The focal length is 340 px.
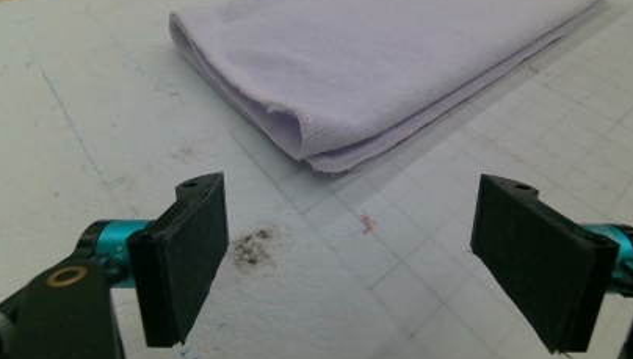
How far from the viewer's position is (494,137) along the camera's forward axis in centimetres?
20.6

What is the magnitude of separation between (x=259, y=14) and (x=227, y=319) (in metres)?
0.23

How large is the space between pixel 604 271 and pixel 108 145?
8.64 inches

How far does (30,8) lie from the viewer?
0.29 m

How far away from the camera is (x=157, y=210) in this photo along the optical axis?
0.17 metres

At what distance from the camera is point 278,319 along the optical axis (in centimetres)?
13.7

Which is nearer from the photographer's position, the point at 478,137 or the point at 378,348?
the point at 378,348

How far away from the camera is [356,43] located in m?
0.25

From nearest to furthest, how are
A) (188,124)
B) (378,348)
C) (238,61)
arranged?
(378,348), (188,124), (238,61)

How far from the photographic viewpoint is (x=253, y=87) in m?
0.20

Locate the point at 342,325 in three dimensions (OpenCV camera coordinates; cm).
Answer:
(1.0, 5.9, 13.7)

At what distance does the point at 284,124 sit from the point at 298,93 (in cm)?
3.8

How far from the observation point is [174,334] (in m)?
0.07

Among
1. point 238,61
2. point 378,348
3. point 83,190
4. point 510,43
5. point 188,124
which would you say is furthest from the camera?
point 510,43

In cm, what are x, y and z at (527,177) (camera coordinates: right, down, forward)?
(11.7, -0.1, 18.7)

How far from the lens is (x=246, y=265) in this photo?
151 mm

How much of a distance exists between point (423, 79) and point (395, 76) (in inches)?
0.71

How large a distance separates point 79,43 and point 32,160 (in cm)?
12.2

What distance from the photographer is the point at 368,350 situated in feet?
0.43

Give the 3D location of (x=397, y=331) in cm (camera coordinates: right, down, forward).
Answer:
(3.2, 6.1, 13.6)

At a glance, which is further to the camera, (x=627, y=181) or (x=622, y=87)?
(x=622, y=87)

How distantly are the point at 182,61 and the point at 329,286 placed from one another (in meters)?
0.20

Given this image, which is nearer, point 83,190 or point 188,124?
point 83,190
